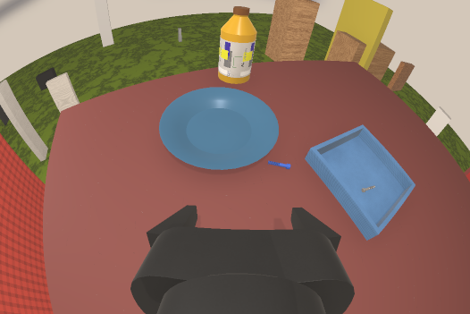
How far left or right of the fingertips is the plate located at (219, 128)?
left: 4.0 cm
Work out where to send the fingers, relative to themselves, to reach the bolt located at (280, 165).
right: 4.8 cm, up: 0.3 cm and forward: 11.9 cm
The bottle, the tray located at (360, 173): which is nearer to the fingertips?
the tray
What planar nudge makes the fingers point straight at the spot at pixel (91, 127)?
left: 27.0 cm and up: 6.2 cm
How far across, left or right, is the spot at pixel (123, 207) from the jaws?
left: 14.8 cm
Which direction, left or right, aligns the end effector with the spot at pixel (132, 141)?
left
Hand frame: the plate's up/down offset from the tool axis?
up: 4.7 cm
